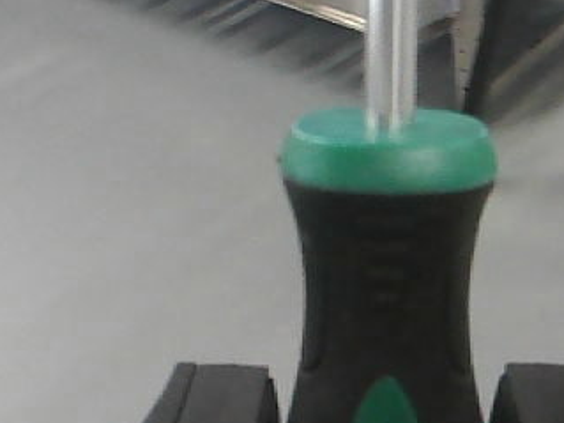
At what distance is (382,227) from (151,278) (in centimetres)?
174.2

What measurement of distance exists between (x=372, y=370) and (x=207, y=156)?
203.5 cm

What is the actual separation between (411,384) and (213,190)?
6.294 ft

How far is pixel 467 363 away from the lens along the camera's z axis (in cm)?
10.9

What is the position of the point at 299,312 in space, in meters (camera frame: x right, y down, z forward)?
(0.033, 0.190, 1.658)

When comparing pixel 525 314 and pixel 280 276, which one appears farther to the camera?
pixel 280 276

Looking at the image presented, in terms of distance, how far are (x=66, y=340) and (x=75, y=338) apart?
0.016 m

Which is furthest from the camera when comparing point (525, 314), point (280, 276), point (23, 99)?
point (23, 99)

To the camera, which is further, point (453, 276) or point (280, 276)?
point (280, 276)

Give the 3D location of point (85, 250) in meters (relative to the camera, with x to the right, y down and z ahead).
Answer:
(-0.411, 0.082, 1.926)

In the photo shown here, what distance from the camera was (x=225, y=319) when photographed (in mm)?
1686

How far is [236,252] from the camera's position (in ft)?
6.003

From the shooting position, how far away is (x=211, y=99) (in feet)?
7.631

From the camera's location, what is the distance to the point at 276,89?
2.317 meters

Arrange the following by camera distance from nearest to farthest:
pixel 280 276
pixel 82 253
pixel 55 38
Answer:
pixel 280 276 < pixel 82 253 < pixel 55 38

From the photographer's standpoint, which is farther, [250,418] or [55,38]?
[55,38]

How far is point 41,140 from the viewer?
2312 millimetres

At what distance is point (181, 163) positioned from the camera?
212.4cm

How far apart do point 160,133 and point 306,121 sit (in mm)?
2170

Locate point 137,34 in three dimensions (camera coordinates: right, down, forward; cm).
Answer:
(-43.1, -53.3, 270.3)

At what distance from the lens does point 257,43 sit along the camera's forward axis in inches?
99.89

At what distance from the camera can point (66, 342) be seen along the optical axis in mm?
1721

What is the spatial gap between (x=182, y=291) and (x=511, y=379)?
168.1 cm
